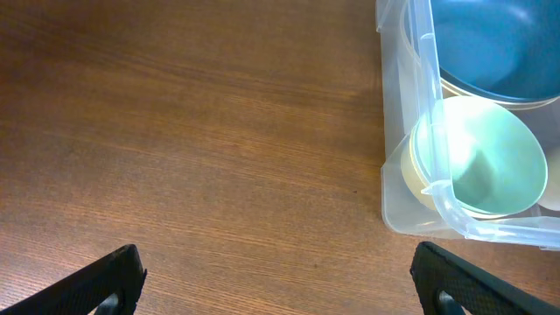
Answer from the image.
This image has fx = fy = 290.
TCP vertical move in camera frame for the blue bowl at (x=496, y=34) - Up
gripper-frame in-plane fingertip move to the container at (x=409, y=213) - Right: 0.13 m, then down: 0.10 m
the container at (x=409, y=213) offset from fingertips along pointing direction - 0.16 m
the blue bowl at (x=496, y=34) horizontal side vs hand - Right
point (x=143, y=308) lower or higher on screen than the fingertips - Lower
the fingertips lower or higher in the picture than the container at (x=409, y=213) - Lower
